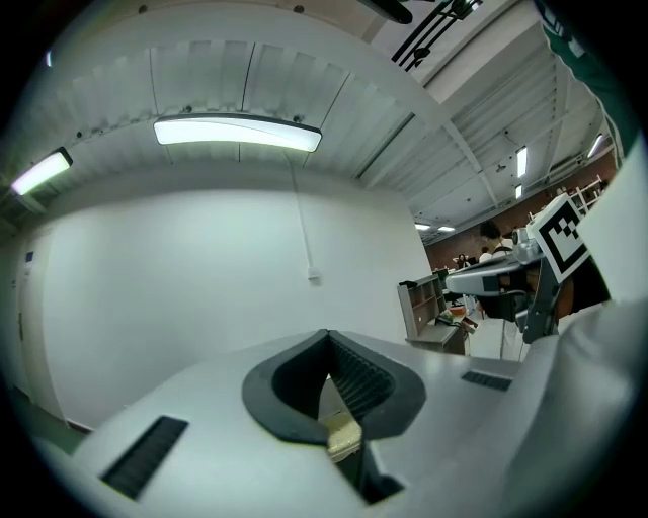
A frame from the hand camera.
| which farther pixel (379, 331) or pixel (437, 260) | pixel (437, 260) |
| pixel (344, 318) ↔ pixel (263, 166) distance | 169 cm |
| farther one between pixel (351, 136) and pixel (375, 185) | pixel (375, 185) |
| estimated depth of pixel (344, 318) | 128 cm |
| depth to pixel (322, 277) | 131 cm |
